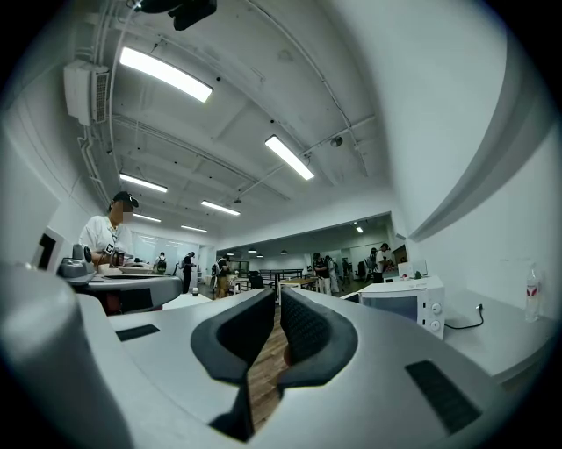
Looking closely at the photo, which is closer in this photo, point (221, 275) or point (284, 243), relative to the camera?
point (221, 275)

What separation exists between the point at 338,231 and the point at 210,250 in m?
5.454

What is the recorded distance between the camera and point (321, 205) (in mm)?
3523

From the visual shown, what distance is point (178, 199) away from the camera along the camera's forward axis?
4.555 m

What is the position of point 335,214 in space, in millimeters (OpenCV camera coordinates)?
(1429, -195, 3203)

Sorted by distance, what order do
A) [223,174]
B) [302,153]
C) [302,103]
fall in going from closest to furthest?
[302,103] < [302,153] < [223,174]

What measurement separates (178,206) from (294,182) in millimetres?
5150

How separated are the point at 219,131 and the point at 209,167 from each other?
130.1 cm

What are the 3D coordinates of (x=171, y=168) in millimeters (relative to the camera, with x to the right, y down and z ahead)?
(-2908, -1449, 2898)

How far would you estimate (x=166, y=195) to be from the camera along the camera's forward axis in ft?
13.670

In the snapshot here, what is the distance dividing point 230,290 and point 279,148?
429.2cm

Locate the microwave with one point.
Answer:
(401,302)

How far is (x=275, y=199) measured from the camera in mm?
4578

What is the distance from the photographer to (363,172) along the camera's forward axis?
2.721m

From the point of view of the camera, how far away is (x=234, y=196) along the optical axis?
4.507m

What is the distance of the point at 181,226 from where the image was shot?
16.892 feet

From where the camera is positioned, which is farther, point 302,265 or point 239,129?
point 302,265

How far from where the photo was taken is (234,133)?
6.888 ft
